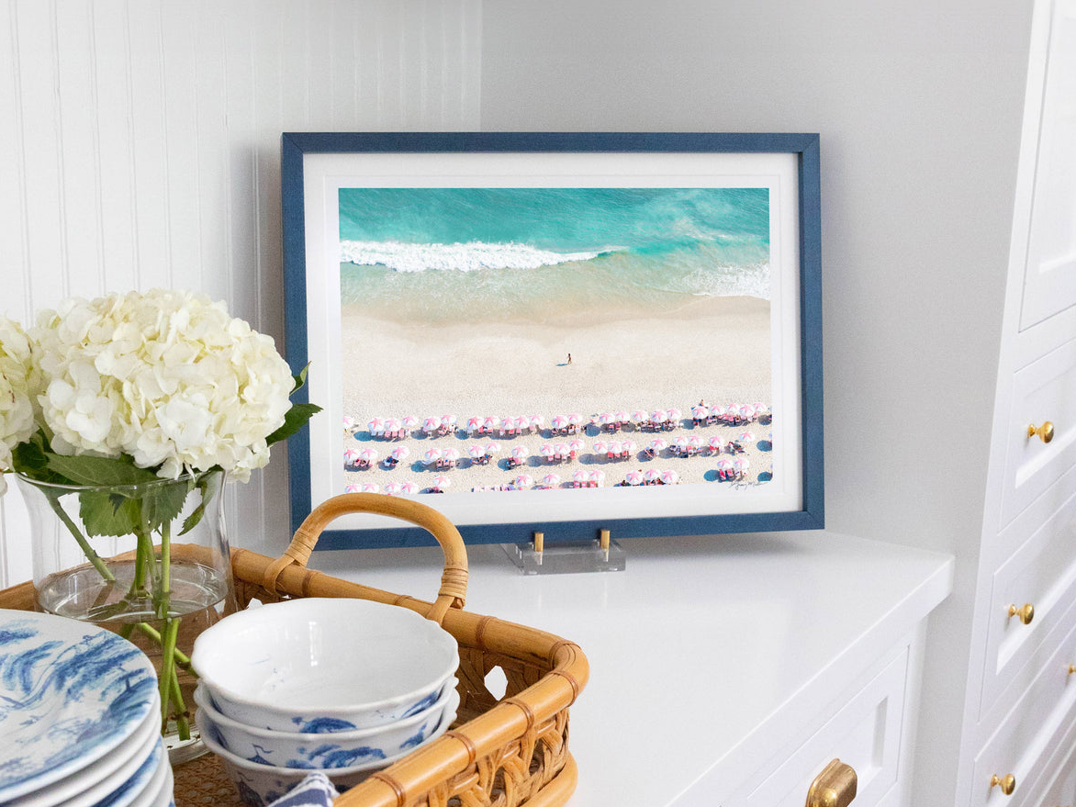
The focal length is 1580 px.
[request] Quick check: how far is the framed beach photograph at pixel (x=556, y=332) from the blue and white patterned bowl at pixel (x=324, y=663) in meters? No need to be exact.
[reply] 0.5 m.
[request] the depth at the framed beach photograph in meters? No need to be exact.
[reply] 1.5 m.
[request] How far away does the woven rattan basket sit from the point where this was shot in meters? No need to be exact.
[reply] 0.9 m.
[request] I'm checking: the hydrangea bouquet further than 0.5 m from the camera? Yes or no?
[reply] Yes.
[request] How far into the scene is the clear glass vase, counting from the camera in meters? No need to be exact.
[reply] 1.1 m.
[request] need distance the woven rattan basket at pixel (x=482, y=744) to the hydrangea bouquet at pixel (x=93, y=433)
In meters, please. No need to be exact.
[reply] 0.3 m.
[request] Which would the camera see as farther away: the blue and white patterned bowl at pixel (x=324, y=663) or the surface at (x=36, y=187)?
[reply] The surface at (x=36, y=187).
